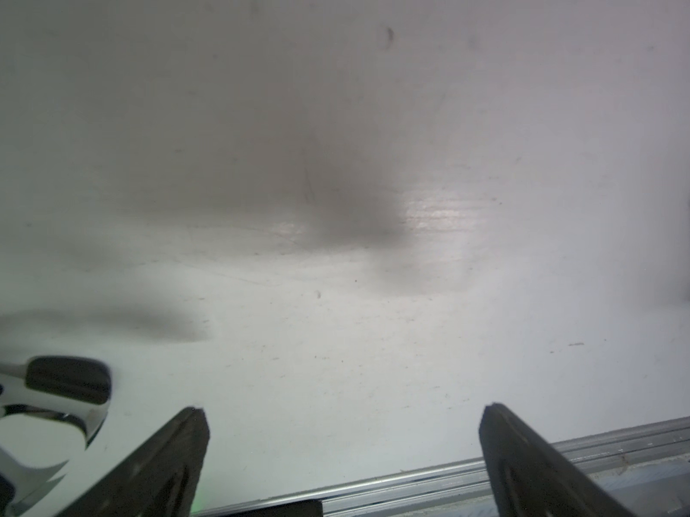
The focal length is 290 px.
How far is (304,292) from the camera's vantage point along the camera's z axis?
0.107 m

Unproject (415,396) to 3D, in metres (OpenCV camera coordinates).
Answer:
(0.038, 0.070, 0.158)

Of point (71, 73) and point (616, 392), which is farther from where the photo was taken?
point (616, 392)

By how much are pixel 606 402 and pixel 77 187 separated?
1.003ft

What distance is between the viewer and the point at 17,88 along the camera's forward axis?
0.209 ft

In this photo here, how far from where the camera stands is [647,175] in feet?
0.333

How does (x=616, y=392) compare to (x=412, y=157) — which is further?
(x=616, y=392)

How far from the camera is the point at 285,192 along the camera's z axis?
0.281ft

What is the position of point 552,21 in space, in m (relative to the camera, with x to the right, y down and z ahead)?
(0.052, -0.056, 0.071)

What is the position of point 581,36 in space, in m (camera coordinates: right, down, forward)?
(0.062, -0.054, 0.074)

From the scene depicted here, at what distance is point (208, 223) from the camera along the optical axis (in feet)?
0.286

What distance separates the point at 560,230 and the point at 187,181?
129 mm

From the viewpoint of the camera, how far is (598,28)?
74 mm

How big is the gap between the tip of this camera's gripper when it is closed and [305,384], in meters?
0.047

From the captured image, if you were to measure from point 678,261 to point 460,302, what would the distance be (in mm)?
104

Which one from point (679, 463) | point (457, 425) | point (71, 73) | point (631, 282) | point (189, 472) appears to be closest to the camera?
point (71, 73)

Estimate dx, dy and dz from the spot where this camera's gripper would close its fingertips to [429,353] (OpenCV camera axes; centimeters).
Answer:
(4.0, -0.7, 4.4)

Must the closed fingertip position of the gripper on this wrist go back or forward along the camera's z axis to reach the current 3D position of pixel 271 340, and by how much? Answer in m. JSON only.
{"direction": "forward", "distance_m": 0.023}

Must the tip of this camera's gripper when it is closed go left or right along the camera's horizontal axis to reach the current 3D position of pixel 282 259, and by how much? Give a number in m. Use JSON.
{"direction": "left", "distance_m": 0.022}

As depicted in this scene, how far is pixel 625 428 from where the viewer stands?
239mm

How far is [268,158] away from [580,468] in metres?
0.375

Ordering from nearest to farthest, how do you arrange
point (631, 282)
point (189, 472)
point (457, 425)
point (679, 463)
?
point (189, 472) < point (631, 282) < point (457, 425) < point (679, 463)

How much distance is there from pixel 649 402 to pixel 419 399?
0.198 meters

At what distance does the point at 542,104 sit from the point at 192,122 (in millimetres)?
96

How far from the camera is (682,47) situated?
0.079 metres

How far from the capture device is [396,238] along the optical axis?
0.101 m

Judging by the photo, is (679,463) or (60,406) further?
(679,463)
